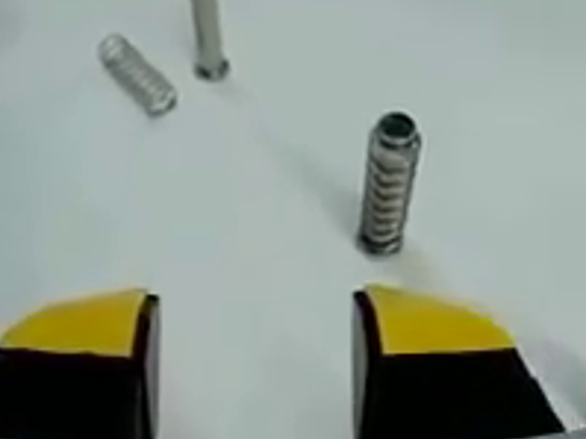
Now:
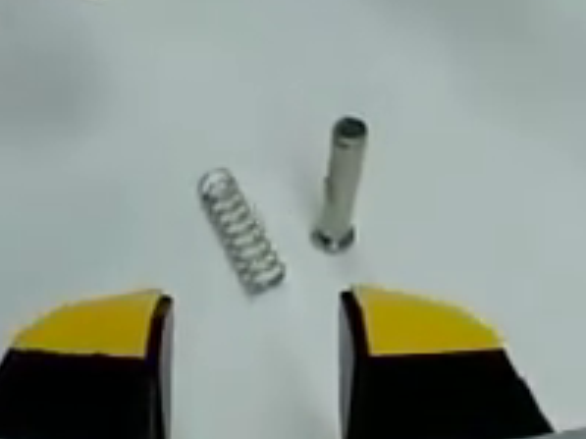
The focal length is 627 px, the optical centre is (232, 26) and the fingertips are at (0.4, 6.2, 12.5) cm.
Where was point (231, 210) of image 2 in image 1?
[132, 67]
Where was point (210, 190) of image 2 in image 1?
[109, 53]
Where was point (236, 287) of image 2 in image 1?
[140, 114]
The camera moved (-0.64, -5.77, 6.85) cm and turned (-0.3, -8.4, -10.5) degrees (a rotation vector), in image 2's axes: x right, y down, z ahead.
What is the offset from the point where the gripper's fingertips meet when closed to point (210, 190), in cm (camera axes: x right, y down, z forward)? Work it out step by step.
Same point in image 1: (109, 53)
Lens distortion: small
Corrected for the turn = (109, 53) rotated by (0.3, 8.4, 10.5) degrees = (199, 35)
Disparity in y = 35 - 190 = -155 px
Pixels from centre = 35 - 26 = 9 px
Depth = (focal length * move down - pixels from centre * move ahead) / disparity = (627 * (-5.77) - 9 * 6.85) / (-155) = (-3617.79 - 61.65) / (-155) = -3679.44 / (-155) = 23.7 cm
Right of the camera = (x - centre x) * depth / focal length = (210 - 232) * 23.7 / 627 = -0.8 cm
Down from the camera = (y - centre y) * depth / focal length = (190 - 26) * 23.7 / 627 = 6.2 cm
From the fingertips = (right, down, depth) - fingertips = (-0.8, 6.2, 23.7) - (0.4, 6.2, 12.5) = (-1.2, 0.0, 11.2) cm
Would the fingertips close on that exact spot? no
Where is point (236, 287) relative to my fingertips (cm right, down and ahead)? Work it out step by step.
Same point in image 1: (140, 114)
Lens distortion: too large to triangulate
Depth: about 20.9 cm
Right of the camera: about 0.1 cm
Down from the camera: about 9.3 cm
From the fingertips = (right, down, depth) - fingertips = (0.1, 9.3, 20.9) - (0.4, 6.2, 12.5) = (-0.3, 3.1, 8.4) cm
Would the fingertips close on that exact spot? no
